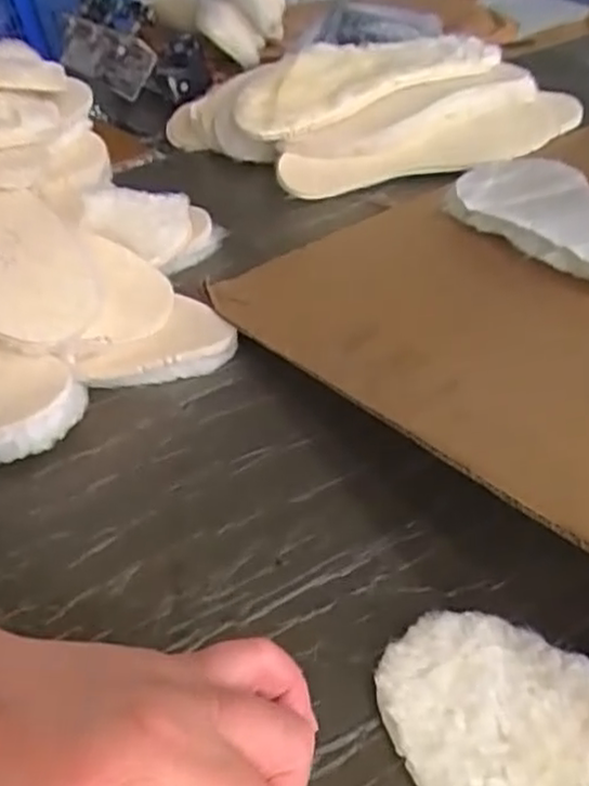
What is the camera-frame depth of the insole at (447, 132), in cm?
74.8
